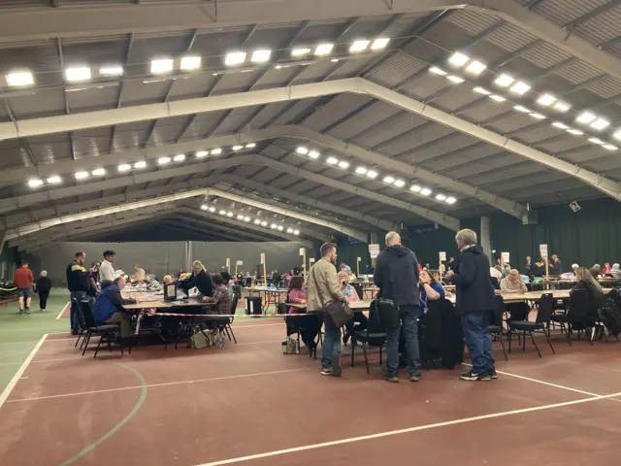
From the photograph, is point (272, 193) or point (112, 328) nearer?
point (112, 328)

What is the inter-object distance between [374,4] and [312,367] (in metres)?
5.30

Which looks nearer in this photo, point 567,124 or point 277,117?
point 567,124

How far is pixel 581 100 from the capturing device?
37.8ft

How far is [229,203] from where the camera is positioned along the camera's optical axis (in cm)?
3150

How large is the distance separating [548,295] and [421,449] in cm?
444

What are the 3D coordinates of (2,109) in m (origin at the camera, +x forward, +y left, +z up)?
(9.56, 5.74, 2.31)

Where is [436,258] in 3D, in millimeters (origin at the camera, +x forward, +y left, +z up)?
(28391, -6956, -1424)

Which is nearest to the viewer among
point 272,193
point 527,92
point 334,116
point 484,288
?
point 484,288

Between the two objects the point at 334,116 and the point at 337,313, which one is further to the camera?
the point at 334,116

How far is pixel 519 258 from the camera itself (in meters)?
22.7

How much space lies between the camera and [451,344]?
5.95 m

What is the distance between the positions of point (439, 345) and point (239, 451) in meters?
3.24

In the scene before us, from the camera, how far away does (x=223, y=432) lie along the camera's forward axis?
3.78 metres

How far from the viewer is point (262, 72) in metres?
10.8

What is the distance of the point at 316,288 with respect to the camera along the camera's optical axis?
573 cm

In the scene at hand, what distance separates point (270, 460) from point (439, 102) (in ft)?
38.3

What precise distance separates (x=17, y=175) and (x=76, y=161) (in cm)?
154

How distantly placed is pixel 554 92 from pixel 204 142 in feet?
31.5

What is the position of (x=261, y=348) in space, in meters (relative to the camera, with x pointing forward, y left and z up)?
(7.87, 0.75, -1.76)

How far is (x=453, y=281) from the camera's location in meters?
5.29

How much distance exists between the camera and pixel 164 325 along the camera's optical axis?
8.86m

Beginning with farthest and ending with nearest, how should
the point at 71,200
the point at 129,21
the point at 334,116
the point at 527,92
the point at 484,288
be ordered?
1. the point at 71,200
2. the point at 334,116
3. the point at 527,92
4. the point at 129,21
5. the point at 484,288
